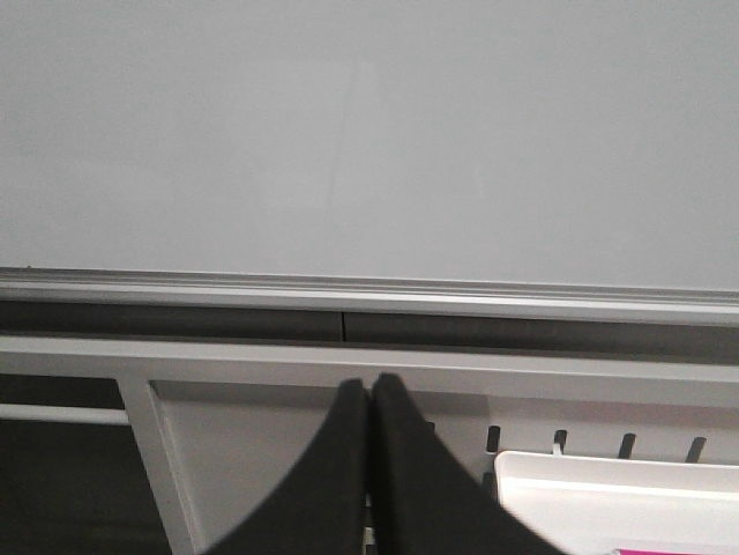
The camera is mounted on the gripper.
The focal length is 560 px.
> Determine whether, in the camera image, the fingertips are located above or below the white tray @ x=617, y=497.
above
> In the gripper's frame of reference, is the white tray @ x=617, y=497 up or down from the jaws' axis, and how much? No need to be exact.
188 millimetres down
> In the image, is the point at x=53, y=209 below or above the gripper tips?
above
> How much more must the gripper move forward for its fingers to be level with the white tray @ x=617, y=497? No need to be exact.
180 millimetres
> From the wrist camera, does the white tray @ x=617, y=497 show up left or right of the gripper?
right
